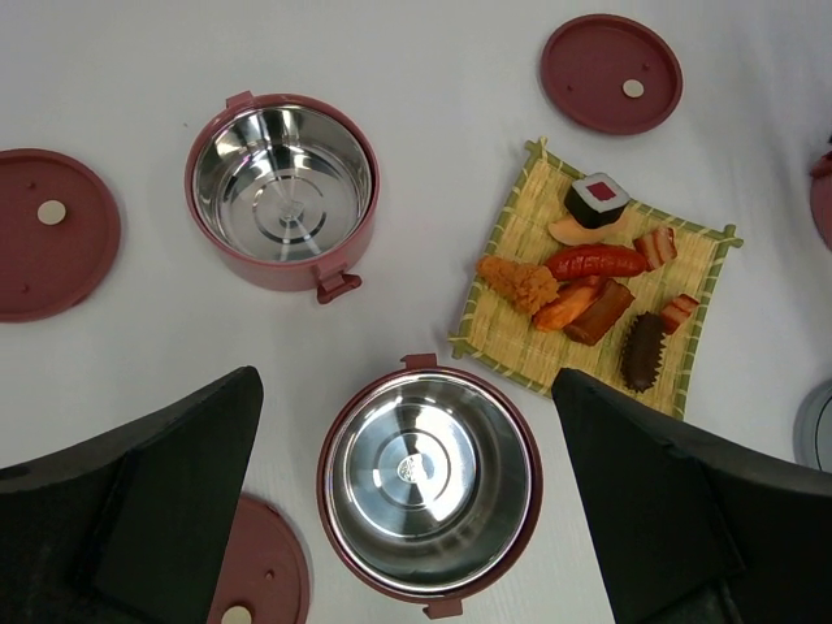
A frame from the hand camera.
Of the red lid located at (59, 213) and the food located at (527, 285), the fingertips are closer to the food.
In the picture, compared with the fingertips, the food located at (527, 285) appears higher.
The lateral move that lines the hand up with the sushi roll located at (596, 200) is 15.4 centimeters right.
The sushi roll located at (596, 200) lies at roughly 43.6 centimeters from the camera.
